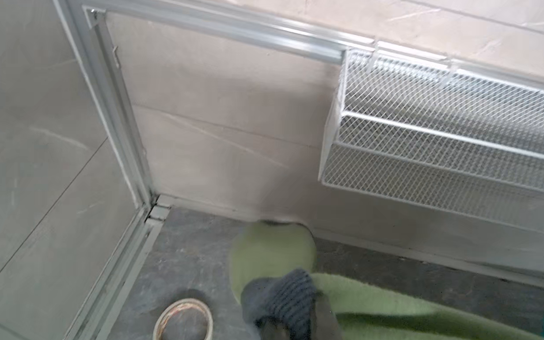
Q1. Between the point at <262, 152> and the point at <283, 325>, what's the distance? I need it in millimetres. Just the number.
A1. 464

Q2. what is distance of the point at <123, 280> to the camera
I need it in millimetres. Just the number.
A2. 603

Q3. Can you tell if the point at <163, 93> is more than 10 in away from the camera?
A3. yes

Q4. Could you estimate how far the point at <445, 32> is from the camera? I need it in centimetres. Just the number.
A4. 33.5

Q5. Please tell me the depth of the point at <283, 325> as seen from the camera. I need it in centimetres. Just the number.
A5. 8.3

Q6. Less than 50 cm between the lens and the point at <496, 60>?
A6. yes

